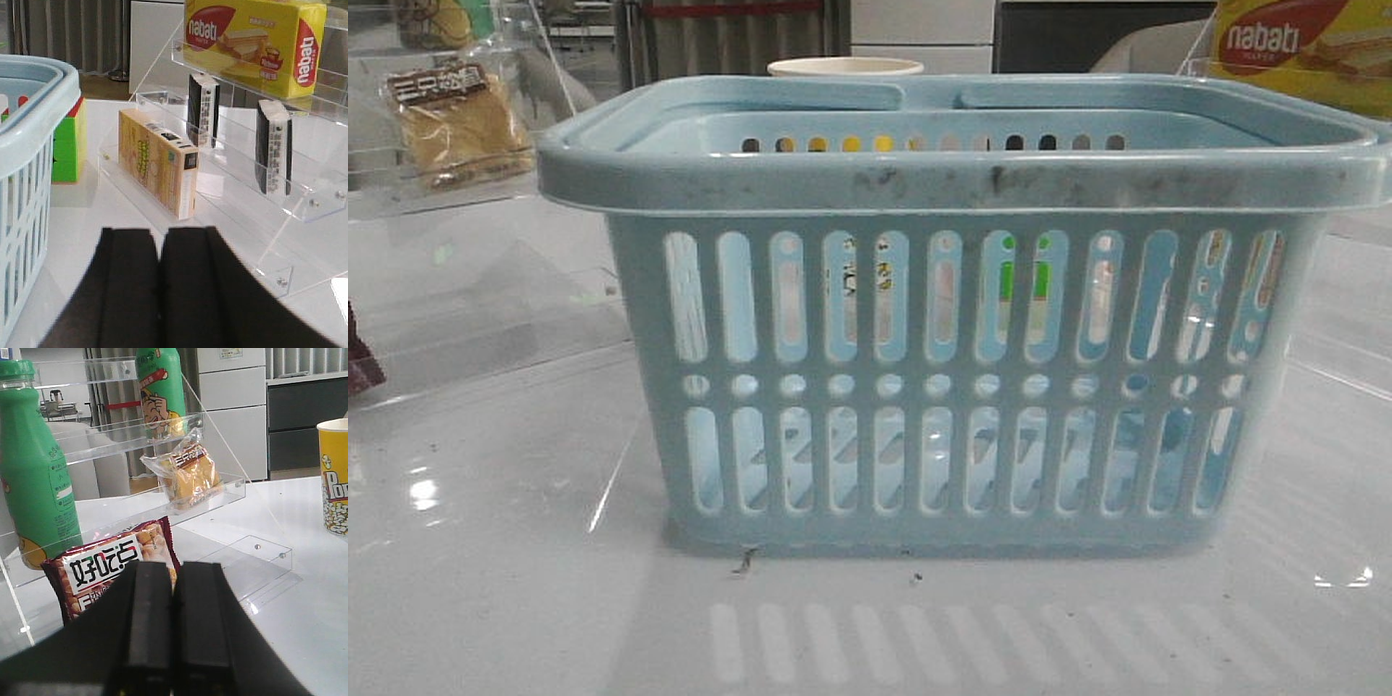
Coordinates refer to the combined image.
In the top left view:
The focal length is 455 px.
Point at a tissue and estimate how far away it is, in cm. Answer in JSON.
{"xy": [274, 148], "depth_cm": 39.8}
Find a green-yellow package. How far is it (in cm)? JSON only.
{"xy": [69, 144], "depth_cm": 56.3}
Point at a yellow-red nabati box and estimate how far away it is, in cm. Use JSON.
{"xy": [255, 39], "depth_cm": 47.9}
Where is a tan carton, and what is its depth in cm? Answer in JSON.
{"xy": [159, 163], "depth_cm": 51.4}
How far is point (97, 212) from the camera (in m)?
0.520
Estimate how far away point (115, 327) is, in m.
0.079
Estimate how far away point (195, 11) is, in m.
0.564
